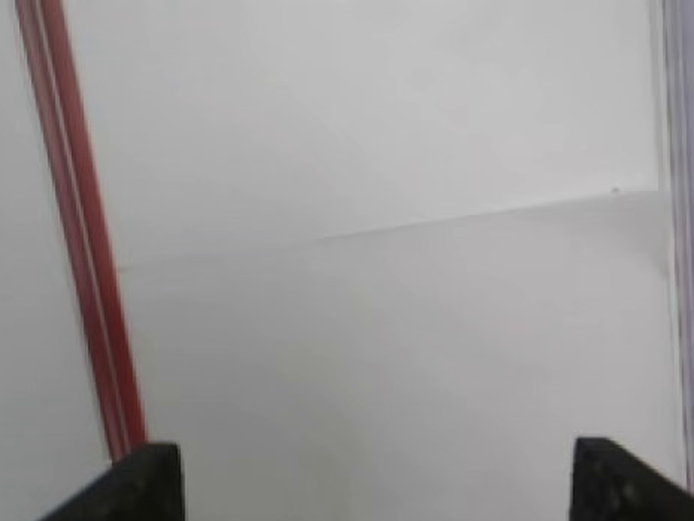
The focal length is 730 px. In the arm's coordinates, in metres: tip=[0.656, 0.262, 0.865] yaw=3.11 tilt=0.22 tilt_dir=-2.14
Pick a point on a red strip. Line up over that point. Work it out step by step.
Red strip: pixel (121, 372)
Going straight down, the gripper lands at: (336, 366)
Offset right in the image ≈ -0.059 m
Offset up in the image ≈ 0.000 m
Image right, in the arm's axes = (cos(yaw), sin(yaw)) = (cos(3.11), sin(3.11)) = (-1.000, 0.032)
Image up, in the arm's axes = (-sin(yaw), cos(yaw)) = (-0.032, -1.000)
Move = offset right × image right + offset up × image up = -0.059 × (-1.000, 0.032) + 0.000 × (-0.032, -1.000) = (0.059, -0.002) m
New position = tip + move = (0.656, 0.262) + (0.059, -0.002) = (0.715, 0.260) m
Distance to move = √(0.059² + (-0.002)²) = 0.059 m
Lined up already (within 0.02 m)? 0.059 ≥ 0.02, so no
